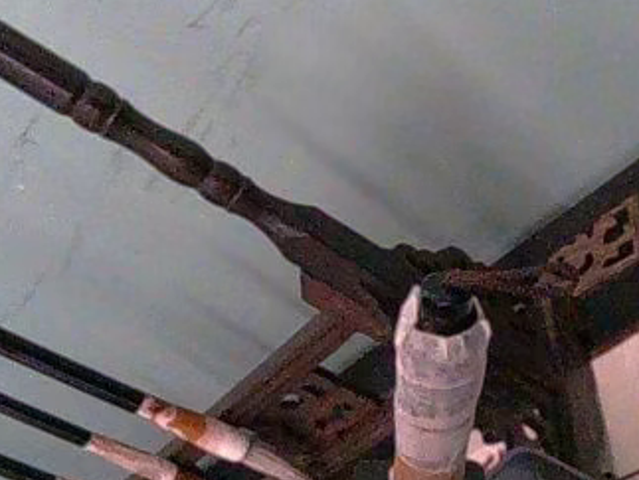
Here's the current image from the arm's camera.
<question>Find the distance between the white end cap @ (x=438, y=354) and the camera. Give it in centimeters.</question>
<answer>11.7 cm</answer>
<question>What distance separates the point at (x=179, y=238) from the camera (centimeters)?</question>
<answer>41.9 cm</answer>
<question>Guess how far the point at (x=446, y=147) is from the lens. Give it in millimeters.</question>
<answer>354 mm</answer>
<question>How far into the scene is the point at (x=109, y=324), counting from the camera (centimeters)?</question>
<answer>48.5 cm</answer>
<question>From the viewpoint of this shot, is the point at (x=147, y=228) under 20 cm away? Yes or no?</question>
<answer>no</answer>
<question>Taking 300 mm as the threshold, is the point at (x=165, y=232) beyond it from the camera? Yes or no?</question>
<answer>yes</answer>
